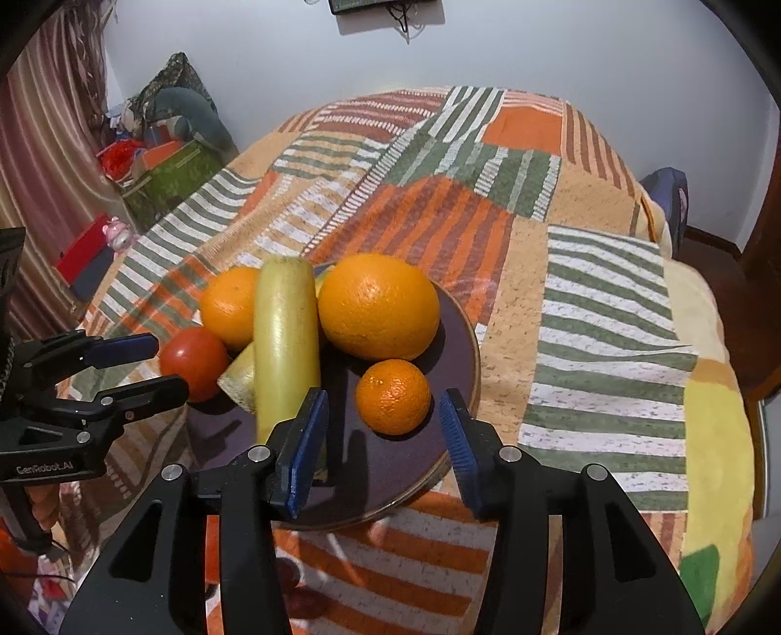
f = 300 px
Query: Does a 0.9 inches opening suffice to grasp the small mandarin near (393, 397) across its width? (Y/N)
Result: N
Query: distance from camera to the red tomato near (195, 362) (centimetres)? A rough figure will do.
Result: 15 centimetres
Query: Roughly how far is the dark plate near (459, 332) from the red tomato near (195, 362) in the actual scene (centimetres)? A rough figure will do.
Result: 16 centimetres
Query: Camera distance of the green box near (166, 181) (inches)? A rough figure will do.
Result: 40 inches
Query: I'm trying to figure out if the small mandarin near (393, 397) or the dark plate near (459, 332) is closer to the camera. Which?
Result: the small mandarin
